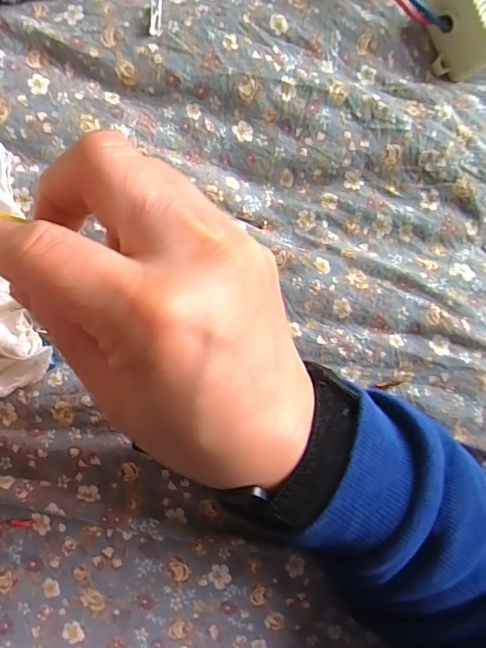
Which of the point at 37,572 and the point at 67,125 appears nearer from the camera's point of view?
the point at 37,572

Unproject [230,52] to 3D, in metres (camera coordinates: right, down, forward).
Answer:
(-0.007, -0.154, 0.256)

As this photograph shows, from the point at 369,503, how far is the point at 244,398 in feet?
0.234

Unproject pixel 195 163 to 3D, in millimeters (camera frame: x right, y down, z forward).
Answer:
(-29, -95, 262)

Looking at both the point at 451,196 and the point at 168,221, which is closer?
the point at 168,221

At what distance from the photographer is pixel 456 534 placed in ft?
0.535

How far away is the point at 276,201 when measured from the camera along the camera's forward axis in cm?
26.1

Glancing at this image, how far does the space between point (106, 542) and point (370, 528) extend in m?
0.136

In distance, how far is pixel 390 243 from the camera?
256mm

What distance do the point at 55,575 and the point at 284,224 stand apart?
0.762ft

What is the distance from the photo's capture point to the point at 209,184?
25.3cm

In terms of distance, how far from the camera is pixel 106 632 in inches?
8.00

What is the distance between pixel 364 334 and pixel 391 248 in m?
0.057

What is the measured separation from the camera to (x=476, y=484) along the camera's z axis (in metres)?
0.181

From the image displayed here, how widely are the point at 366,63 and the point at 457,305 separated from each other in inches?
6.19

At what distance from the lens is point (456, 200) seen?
0.256m

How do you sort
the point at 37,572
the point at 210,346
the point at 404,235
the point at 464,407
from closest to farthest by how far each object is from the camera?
the point at 210,346, the point at 37,572, the point at 464,407, the point at 404,235

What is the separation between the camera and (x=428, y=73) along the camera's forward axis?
0.937 ft

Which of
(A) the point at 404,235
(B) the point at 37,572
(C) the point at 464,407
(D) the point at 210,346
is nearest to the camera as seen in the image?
(D) the point at 210,346

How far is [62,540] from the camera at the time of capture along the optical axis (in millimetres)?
205

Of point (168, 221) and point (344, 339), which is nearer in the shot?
point (168, 221)

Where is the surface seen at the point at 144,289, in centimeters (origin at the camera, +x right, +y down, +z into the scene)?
(-2.5, -0.8, 10.7)

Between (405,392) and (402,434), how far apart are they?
69mm
